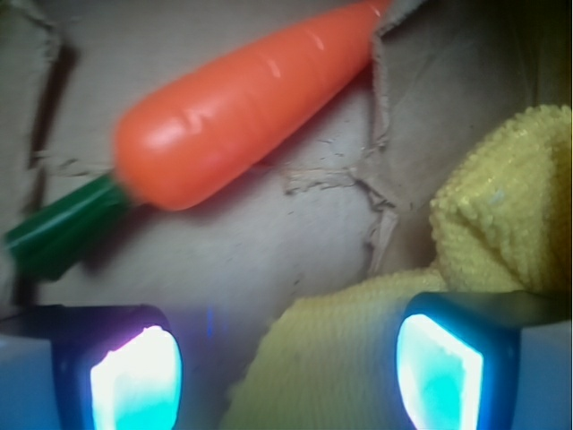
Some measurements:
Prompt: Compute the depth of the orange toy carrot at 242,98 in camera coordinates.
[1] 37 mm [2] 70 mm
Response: 2

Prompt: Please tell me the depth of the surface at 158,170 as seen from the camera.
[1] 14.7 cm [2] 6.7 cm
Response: 2

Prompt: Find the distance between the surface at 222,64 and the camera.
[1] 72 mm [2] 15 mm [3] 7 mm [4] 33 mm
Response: 1

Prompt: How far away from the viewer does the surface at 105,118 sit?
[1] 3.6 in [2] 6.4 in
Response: 1

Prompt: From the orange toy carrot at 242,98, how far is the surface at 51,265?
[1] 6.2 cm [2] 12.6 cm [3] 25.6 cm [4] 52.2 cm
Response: 1

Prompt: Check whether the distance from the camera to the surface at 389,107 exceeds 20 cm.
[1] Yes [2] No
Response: 2

